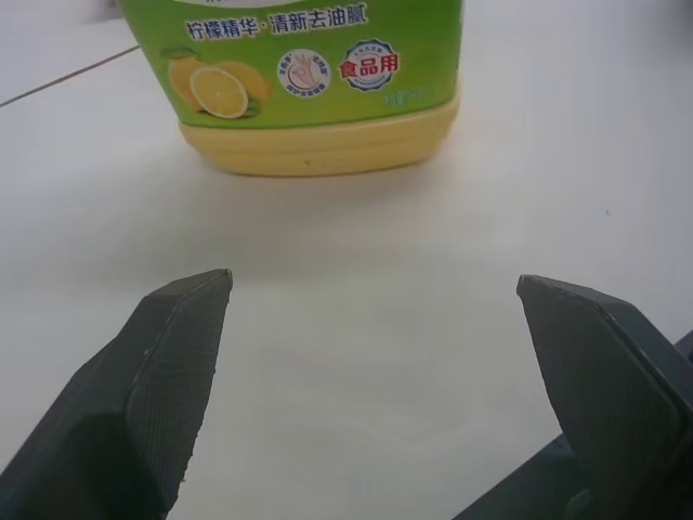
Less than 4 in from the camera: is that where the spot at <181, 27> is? No
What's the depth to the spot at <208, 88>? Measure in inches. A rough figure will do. 8 in
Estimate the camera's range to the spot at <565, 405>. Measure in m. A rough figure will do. 0.08 m
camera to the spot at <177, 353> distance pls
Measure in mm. 69 mm
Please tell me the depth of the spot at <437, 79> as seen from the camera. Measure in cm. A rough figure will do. 18 cm
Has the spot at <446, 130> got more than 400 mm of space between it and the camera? No
